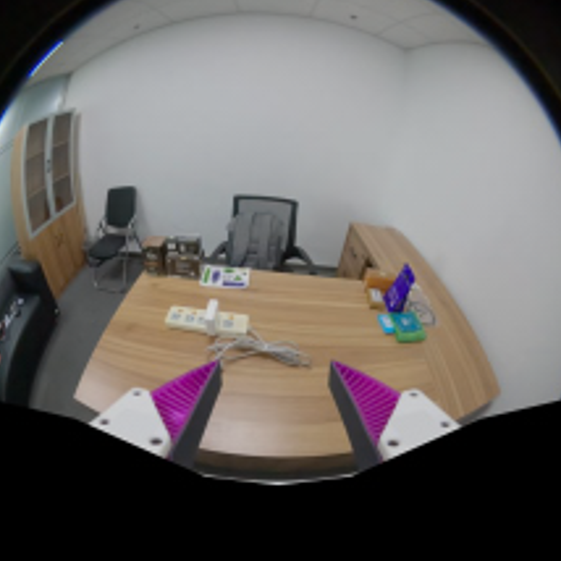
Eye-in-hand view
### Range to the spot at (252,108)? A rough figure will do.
Roughly 1380 mm.

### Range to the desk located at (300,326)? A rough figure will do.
Roughly 756 mm.

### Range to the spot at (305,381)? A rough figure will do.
Roughly 593 mm.

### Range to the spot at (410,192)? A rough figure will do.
Roughly 1497 mm.

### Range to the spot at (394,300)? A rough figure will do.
Roughly 838 mm.

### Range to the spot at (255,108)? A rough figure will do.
Roughly 1380 mm.

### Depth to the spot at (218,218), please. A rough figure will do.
Roughly 1913 mm.

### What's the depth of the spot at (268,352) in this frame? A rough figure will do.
Roughly 655 mm.

